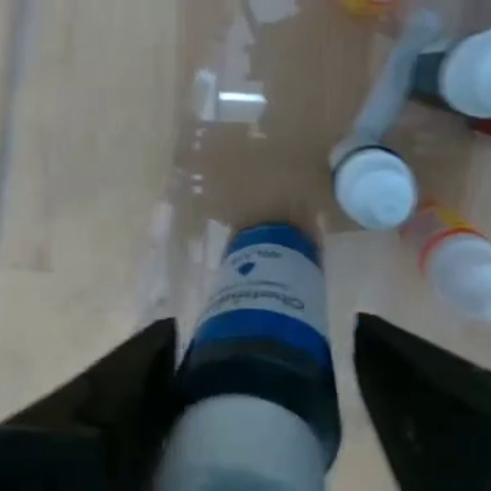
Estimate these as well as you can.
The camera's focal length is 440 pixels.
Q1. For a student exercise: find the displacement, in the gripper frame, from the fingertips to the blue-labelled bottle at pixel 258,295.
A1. Left 0.2 centimetres; up 1.2 centimetres; back 0.7 centimetres.

